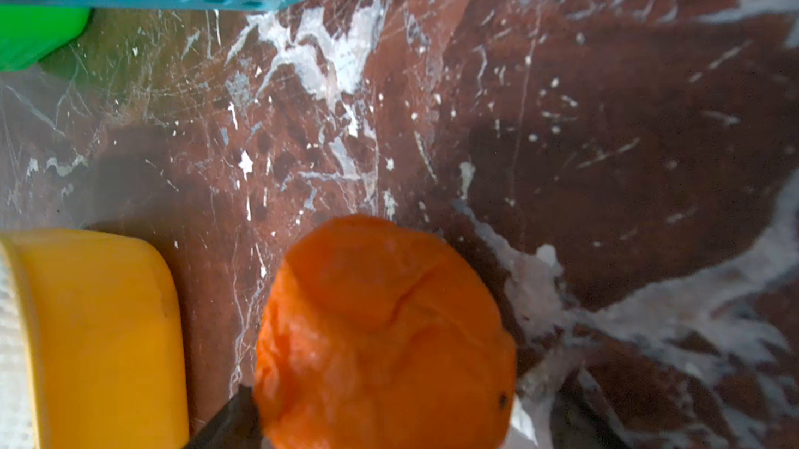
Question: Suppose another picture is butted against this photo's left edge. Is the yellow tray near column 93, row 286 nearer that shared border than the opposite edge?
Options: no | yes
Answer: yes

Question: Would the NumPy slice img[:, img.shape[1] // 2:] include the part of the yellow tray near column 93, row 286?
Options: no | yes
Answer: no

